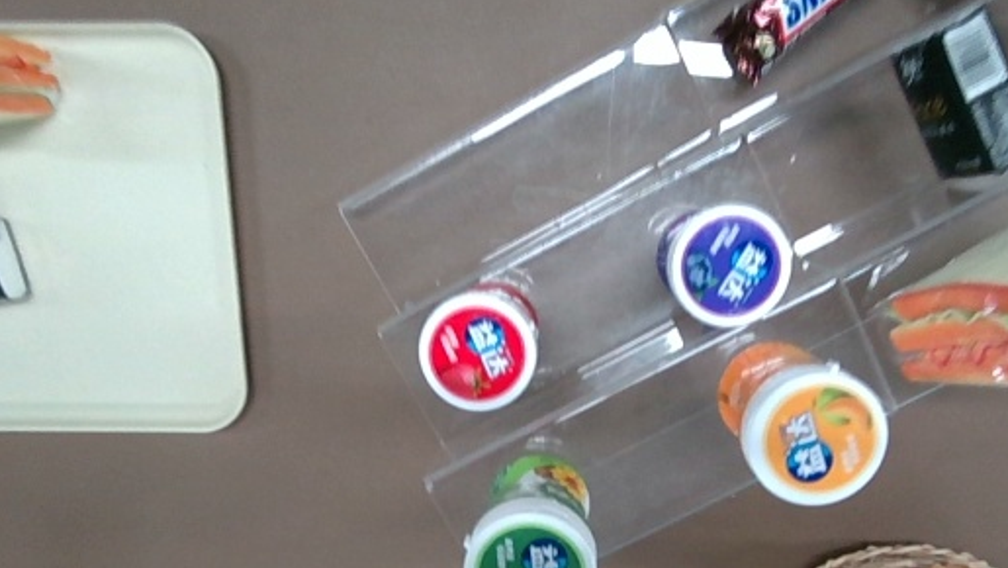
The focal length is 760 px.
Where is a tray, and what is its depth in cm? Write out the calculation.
Position in the image: (122, 341)
Edges: (90, 24), (90, 429)
Apparent size = 429 - 24 = 405 px
Physical size: about 27.2 cm
Depth = focal length * physical size / apparent size = 760 * 27.2 / 405 = 51.0 cm
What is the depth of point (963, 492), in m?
0.539
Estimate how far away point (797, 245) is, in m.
0.503
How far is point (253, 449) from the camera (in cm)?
54.2
